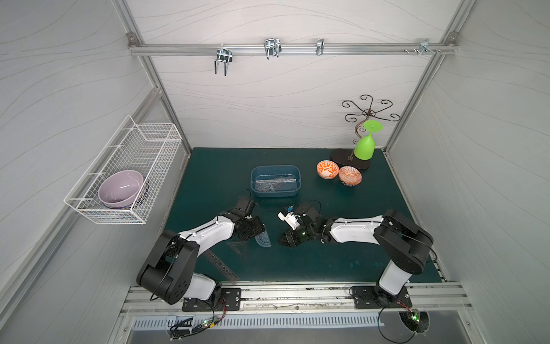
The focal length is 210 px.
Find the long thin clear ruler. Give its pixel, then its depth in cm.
(272, 181), 107.7 cm
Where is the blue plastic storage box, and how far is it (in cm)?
(266, 181), 108.0 cm
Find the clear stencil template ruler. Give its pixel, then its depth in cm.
(270, 185), 106.4 cm
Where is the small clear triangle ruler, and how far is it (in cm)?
(242, 250), 86.8 cm
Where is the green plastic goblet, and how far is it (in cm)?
(365, 148), 92.8 cm
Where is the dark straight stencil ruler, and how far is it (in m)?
(228, 271), 0.815 m
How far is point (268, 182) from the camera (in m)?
1.065
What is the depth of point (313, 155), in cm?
121.9
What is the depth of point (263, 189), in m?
1.054
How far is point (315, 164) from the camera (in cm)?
108.2
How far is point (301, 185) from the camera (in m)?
0.997
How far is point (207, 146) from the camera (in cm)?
125.0
